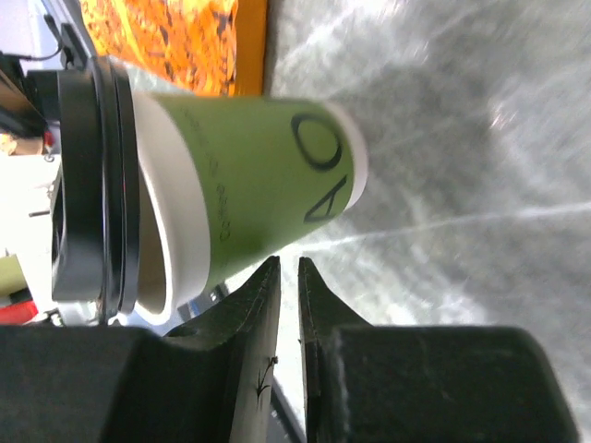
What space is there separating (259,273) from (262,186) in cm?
3.0

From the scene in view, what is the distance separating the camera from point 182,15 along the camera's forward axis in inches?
8.72

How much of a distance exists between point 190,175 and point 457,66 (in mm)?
105

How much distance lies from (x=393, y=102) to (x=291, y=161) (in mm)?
57

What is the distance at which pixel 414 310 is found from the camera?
182mm

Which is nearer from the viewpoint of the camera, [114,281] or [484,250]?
[114,281]

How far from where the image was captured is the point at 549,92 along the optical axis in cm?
11.6

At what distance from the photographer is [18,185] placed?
2.488 feet

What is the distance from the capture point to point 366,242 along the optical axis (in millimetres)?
194

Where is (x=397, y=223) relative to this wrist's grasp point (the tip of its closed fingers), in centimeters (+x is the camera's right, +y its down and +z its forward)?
(5.1, -1.6, 2.6)

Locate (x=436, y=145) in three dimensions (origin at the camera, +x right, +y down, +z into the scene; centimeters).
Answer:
(5.5, -3.1, 15.0)

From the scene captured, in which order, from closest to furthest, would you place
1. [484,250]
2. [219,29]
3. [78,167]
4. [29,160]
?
1. [78,167]
2. [484,250]
3. [219,29]
4. [29,160]

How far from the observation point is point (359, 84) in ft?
0.56

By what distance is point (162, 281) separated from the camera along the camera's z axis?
0.12m

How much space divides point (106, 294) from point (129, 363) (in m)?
0.08

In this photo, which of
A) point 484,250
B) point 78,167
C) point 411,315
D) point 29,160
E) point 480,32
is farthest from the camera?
point 29,160

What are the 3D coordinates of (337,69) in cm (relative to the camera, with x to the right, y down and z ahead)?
(1.7, -7.3, 17.6)

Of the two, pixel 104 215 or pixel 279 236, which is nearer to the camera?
pixel 104 215

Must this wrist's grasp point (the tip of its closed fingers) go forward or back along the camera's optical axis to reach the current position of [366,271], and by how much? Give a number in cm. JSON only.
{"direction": "forward", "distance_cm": 5.0}

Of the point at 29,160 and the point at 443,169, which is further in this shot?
the point at 29,160

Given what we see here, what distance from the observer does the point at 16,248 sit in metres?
0.69

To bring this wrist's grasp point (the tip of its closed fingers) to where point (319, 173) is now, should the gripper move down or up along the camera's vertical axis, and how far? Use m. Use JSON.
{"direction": "up", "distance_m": 0.037}

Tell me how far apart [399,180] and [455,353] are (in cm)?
14.2

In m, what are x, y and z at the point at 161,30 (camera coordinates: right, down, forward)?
(-0.099, -0.132, 0.251)

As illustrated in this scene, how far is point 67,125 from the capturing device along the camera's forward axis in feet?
0.32

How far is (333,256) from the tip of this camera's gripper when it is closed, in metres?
0.07

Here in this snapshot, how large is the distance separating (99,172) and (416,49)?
0.12m
